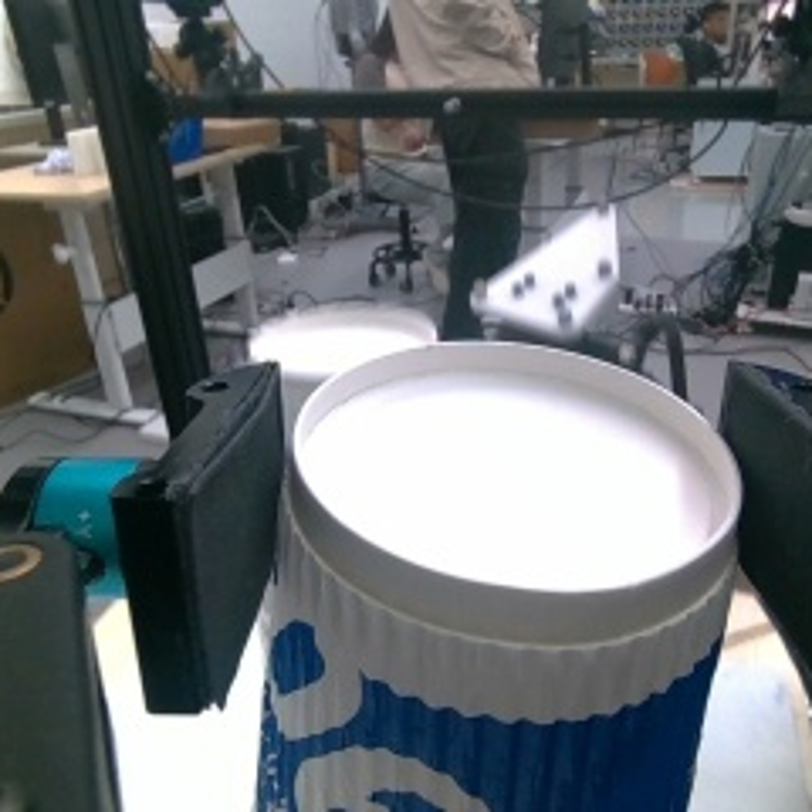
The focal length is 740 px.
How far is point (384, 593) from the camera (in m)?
0.079
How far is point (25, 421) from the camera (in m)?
2.306
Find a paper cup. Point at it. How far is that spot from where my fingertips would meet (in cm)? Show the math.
Where the fingertips would meet: at (499, 454), depth ≈ 11.4 cm
Paper cup: at (492, 614), depth ≈ 7.5 cm
Forward = object depth - fingertip depth = 7.5 - 11.4 = -3.9 cm
Right of the fingertips ≈ -0.4 cm
Down from the fingertips ≈ 1.4 cm
Total distance = √(forward² + right² + down²) = √((-3.9)² + (-0.4)² + 1.4²) = 4.2 cm
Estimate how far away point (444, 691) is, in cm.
7.8
